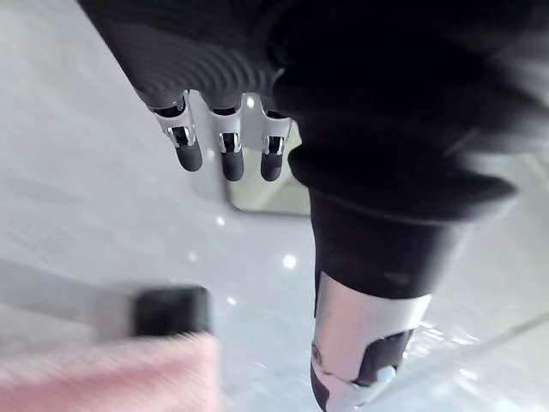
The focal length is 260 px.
Weighing the surface at 190,87 against the surface at 417,245 for camera distance, the nearer is the surface at 417,245.
The camera depth at the surface at 343,353 is 78 millimetres.
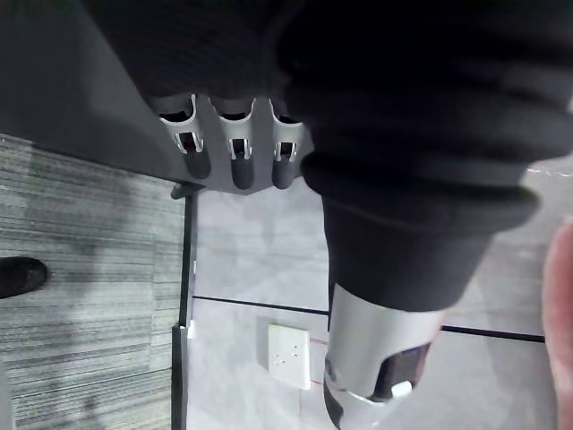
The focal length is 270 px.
Weighing the surface at 77,224 against the surface at 429,193 for camera distance, the nearer is the surface at 429,193.
The camera depth at the surface at 220,245 is 633 millimetres.
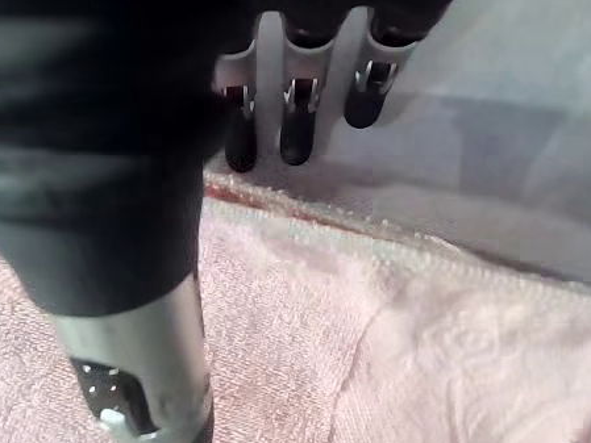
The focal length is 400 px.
Weighing the surface at 516,100 against the surface at 196,183 for camera distance, the nearer is the surface at 196,183.
The camera depth at the surface at 435,111 is 142 millimetres.
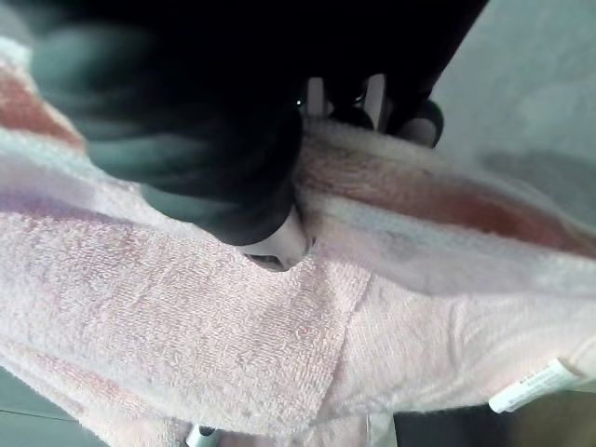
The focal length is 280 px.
Weighing the surface at 465,318 against the surface at 90,129 for camera distance, the nearer is the surface at 90,129.
The camera depth at the surface at 501,348 is 153 millimetres.
